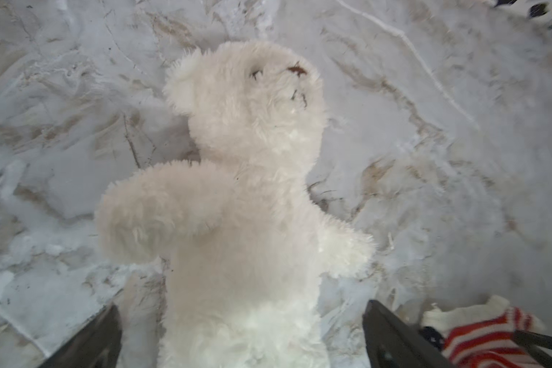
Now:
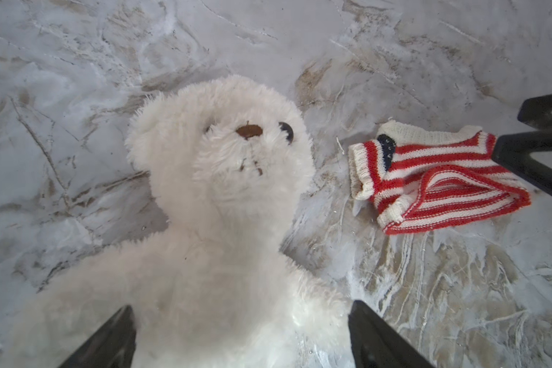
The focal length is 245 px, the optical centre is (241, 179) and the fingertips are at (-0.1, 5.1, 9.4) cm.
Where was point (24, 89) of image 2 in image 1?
[137, 110]
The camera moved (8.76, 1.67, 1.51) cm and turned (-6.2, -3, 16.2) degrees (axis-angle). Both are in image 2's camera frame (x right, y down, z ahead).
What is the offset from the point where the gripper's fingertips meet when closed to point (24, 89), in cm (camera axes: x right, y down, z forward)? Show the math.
Match in image 1: (137, 110)
Lens distortion: small
With the camera's turn undone = (137, 110) rotated by (6.2, 3, -16.2) degrees = (130, 113)
Shift in x = 130 - 24 = 106 px
Pixels from centre = 130 - 241 = -111 px
Depth = (focal length × move right - pixels from centre × move ahead) / shift = (245 × 8.76 - (-111) × 1.51) / 106 = (2146.2 - (-167.61)) / 106 = 2313.81 / 106 = 21.8 cm
Right of the camera ≈ -19.3 cm
Down from the camera ≈ -7.6 cm
Offset = (right, down, depth) - fingertips = (-19.3, -7.6, 21.8) - (-0.1, 5.1, 9.4) = (-19.2, -12.7, 12.4) cm
Is that point where the fingertips would close? no
